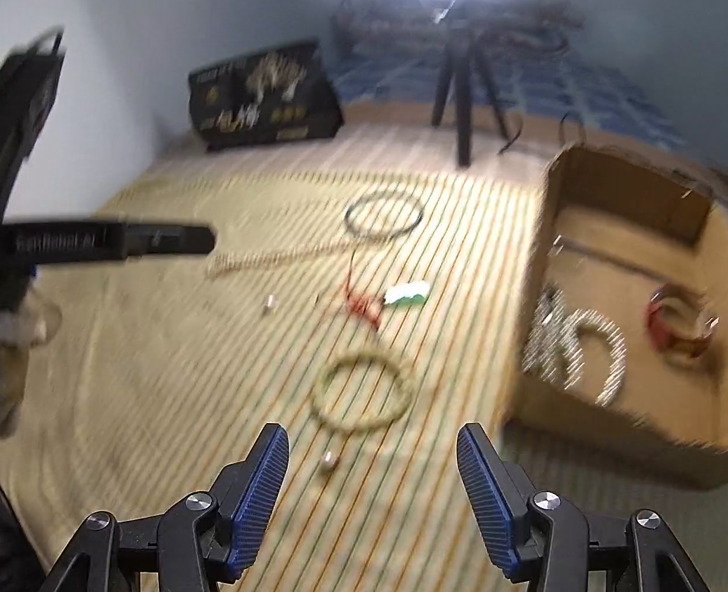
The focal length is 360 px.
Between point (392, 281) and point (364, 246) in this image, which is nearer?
point (392, 281)

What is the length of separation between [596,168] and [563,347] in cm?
20.0

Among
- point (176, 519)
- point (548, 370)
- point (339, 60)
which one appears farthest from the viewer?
point (339, 60)

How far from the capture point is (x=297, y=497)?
174 mm

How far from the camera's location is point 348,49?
3.339 feet

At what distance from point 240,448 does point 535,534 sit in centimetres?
18.2

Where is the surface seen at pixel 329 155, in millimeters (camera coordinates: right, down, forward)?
(-45, -181, 442)

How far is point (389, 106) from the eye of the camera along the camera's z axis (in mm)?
556

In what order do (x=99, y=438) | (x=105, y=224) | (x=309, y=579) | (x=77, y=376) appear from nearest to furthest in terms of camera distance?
(x=105, y=224)
(x=309, y=579)
(x=99, y=438)
(x=77, y=376)

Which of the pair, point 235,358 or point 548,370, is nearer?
point 548,370

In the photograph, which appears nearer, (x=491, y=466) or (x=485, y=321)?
(x=491, y=466)

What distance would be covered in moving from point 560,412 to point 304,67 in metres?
0.494

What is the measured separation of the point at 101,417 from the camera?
0.226 metres

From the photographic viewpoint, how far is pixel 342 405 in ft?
0.688

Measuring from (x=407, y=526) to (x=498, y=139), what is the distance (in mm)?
455

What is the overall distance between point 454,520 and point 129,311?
328 mm

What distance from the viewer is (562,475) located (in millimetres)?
157

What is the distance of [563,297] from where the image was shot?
0.756 ft

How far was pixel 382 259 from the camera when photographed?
0.290 m

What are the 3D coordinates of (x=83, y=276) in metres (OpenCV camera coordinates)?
(-0.358, -0.037, 0.364)

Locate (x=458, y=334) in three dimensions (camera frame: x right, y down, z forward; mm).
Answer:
(61, 24, 230)

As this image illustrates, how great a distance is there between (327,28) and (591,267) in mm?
1161

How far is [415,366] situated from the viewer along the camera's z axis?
8.57 inches
